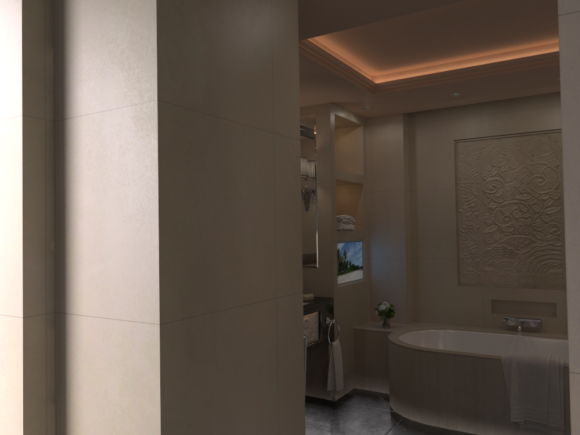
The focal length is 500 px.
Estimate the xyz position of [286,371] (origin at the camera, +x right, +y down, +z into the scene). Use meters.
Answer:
(-0.01, 0.60, 1.96)

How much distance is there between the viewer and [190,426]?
4.92 feet

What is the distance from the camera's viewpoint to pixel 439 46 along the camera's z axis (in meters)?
3.39

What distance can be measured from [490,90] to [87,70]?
3.28m

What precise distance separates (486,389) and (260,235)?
7.89 ft

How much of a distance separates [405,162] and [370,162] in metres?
0.34

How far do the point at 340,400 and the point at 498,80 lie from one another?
2.80m

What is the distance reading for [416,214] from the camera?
476 cm

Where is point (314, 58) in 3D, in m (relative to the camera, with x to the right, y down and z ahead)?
(0.15, -1.01, 3.19)

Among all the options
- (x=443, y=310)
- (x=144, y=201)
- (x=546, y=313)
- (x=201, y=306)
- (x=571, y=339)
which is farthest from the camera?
(x=443, y=310)

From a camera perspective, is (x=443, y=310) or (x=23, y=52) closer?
(x=23, y=52)

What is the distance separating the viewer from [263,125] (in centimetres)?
187

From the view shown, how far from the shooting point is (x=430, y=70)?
3795 mm

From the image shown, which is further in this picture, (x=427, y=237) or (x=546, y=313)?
(x=427, y=237)

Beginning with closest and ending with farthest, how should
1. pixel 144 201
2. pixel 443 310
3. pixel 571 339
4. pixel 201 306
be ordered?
pixel 571 339, pixel 144 201, pixel 201 306, pixel 443 310

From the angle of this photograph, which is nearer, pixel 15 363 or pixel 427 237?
pixel 15 363

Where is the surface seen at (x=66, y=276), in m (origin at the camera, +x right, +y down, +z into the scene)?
(-0.73, 0.19, 1.63)

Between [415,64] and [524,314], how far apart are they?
90.9 inches

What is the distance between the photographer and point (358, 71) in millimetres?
3815

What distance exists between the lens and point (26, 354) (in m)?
1.57

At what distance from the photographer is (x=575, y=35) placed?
34.8 inches

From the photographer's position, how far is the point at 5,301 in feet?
5.30

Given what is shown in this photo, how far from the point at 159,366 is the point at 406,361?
9.02ft
